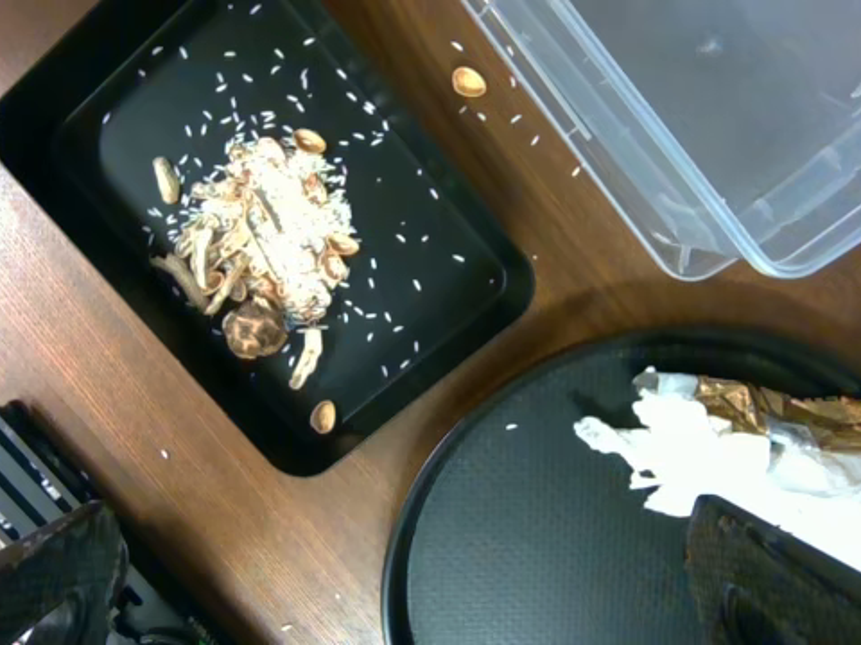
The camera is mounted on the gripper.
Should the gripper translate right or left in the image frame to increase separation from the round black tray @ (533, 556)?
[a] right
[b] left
[b]

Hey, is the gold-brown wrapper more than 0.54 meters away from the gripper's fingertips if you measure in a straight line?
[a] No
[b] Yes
[a]

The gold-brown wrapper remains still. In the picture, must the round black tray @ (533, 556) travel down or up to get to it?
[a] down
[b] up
[b]

